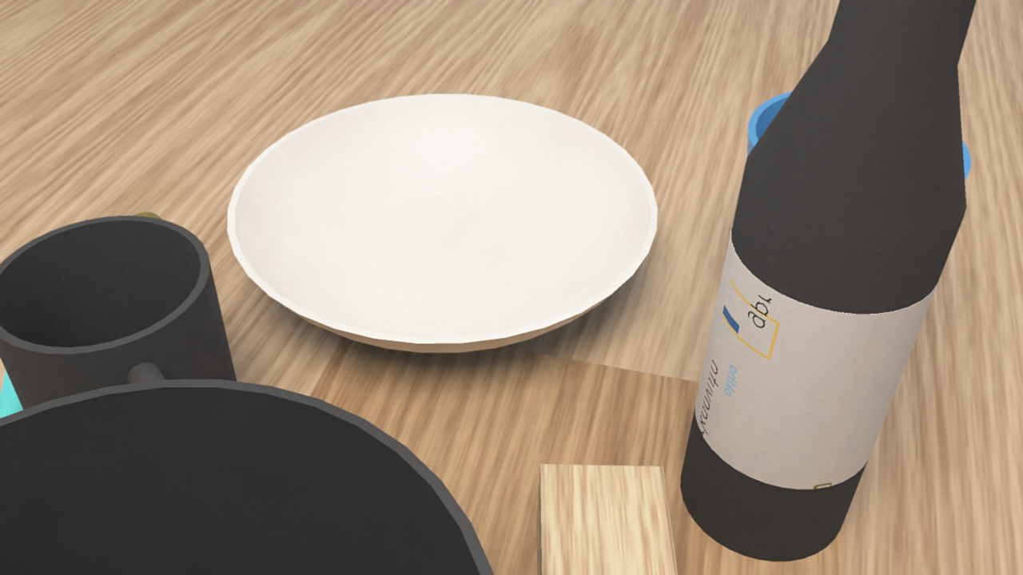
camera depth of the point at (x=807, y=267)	26.0 cm
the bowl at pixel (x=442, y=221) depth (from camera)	48.0 cm
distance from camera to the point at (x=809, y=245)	25.7 cm
